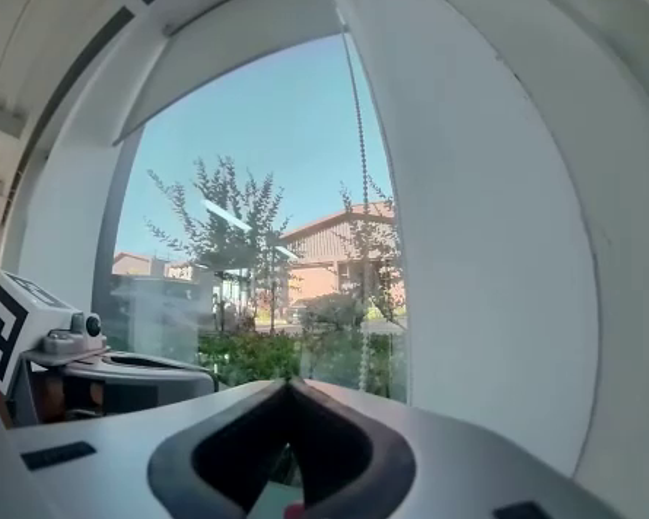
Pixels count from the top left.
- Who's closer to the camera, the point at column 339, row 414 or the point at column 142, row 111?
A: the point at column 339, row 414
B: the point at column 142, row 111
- A
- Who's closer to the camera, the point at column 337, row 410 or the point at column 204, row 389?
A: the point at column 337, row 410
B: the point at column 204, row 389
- A
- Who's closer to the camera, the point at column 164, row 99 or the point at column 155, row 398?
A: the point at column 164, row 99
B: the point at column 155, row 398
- B
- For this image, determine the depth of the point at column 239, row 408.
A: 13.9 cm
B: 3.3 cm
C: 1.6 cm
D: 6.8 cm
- D
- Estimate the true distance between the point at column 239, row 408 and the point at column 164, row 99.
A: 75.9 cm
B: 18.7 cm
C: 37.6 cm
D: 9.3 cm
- A
